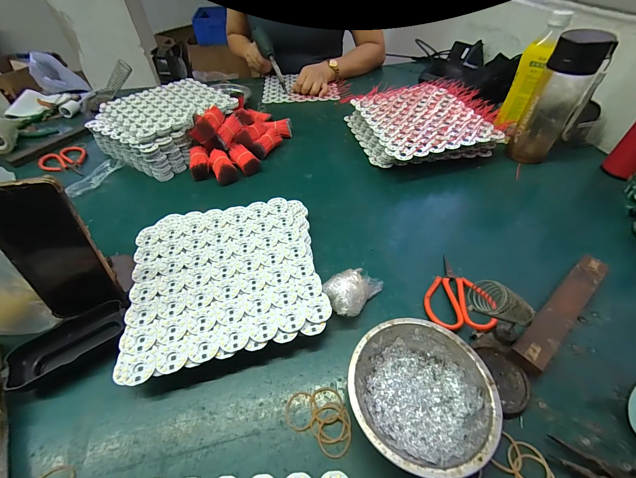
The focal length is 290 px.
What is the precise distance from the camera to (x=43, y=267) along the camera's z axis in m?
0.370

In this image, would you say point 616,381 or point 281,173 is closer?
point 616,381

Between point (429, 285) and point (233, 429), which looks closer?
point (233, 429)

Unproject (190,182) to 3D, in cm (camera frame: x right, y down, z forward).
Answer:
(-24.0, -10.7, 54.5)

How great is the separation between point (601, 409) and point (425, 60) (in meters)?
0.989

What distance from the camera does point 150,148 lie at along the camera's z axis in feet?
1.688

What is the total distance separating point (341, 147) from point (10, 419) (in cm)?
60.2

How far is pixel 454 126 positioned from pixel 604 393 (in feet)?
1.444

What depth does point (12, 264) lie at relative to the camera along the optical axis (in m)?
0.293

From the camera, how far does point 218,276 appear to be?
1.160 ft

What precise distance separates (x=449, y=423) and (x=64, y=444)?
1.169ft

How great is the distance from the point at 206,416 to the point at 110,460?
0.085 m

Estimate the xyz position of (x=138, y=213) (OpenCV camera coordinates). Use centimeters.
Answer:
(-30.8, -4.4, 49.7)

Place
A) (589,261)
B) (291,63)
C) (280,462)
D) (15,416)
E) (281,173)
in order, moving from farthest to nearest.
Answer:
(291,63) > (281,173) > (589,261) > (15,416) > (280,462)

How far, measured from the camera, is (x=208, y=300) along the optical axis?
0.332 m

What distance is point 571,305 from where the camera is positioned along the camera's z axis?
32.7 cm

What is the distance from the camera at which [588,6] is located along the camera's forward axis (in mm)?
584

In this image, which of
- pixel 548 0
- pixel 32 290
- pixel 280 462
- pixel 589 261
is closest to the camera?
pixel 280 462

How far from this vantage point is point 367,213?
1.549 ft

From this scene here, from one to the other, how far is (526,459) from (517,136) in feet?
1.690

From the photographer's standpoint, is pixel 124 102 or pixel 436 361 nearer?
pixel 436 361

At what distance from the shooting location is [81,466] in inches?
10.08

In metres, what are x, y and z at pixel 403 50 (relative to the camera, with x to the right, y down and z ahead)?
(0.276, -0.612, 0.940)
